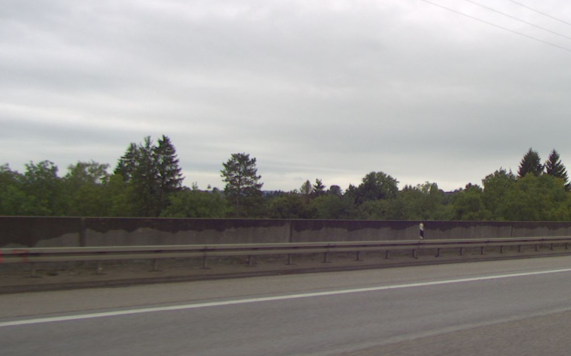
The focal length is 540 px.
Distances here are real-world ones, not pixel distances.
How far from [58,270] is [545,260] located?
1544cm

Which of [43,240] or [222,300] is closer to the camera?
[222,300]

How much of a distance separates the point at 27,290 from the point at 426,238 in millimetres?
12436

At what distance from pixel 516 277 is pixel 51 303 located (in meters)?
10.4

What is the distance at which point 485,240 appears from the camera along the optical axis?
20768 mm

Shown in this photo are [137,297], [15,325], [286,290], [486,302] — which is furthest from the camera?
[286,290]

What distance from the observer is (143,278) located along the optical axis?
13194 mm

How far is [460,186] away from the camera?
71.8 metres

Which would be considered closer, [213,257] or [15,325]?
[15,325]

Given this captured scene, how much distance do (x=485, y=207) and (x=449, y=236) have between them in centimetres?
4704

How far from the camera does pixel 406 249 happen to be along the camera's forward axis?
19996 mm

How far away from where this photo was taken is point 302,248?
16.2m

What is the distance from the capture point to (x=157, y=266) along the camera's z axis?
1434 cm

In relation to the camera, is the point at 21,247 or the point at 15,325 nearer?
the point at 15,325

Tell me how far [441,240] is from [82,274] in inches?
475

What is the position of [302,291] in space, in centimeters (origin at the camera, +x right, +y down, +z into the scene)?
(36, 220, 1092)

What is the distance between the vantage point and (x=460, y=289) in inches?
430

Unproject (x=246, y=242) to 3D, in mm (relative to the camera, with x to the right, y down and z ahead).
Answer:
(-1034, 1733, 15216)

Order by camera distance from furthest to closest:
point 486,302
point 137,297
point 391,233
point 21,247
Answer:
point 391,233, point 21,247, point 137,297, point 486,302

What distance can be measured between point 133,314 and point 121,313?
171mm

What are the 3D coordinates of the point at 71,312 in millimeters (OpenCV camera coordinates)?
(-3231, 1997, 8801)

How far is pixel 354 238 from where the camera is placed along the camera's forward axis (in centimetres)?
1873

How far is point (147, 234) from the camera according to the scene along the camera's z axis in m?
15.1
